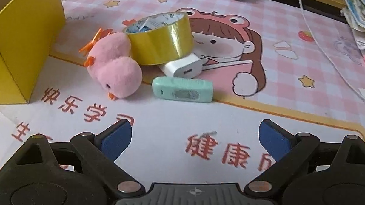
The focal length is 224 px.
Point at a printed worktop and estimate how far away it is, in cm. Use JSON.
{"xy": [172, 134], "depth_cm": 22.5}
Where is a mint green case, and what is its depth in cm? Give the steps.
Position in the image: (182, 90)
Opposite edges: (152, 86), (213, 92)
Apparent size = √((213 − 152)² + (92 − 86)²) = 61 px
Real size ≈ 7.0 cm
Depth = focal length × real size ÷ apparent size = 224 × 7.0 ÷ 61 = 25.7 cm
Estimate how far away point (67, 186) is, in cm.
5.1
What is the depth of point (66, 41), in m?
0.341
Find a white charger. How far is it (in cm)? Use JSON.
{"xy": [182, 68], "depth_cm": 26.7}
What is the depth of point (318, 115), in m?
0.250
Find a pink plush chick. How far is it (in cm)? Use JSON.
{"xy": [113, 65], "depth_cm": 23.6}
